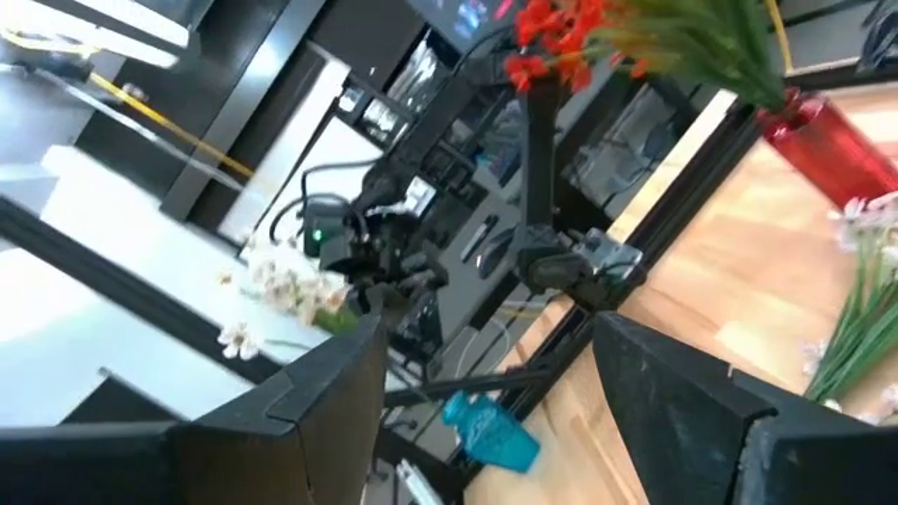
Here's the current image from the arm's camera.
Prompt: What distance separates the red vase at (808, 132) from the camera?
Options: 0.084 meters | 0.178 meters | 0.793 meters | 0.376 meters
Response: 0.376 meters

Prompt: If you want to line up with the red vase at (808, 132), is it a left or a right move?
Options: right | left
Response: right

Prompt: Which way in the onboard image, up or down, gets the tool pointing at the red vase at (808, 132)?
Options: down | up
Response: up

